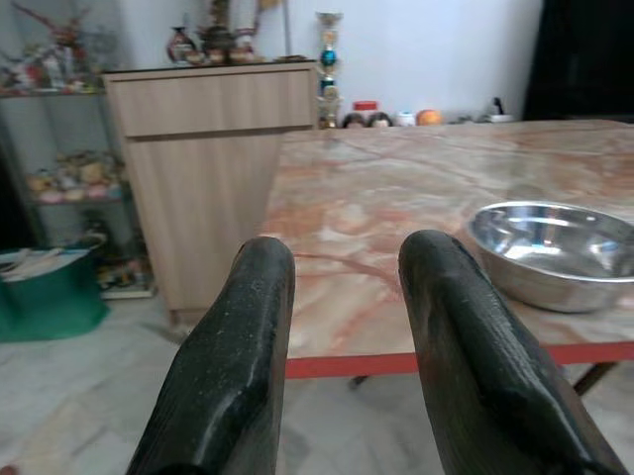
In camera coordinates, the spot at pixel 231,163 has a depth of 1222 millimetres.
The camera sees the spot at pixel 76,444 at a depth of 1067 millimetres.
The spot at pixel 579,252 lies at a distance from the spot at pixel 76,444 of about 1258 millimetres.
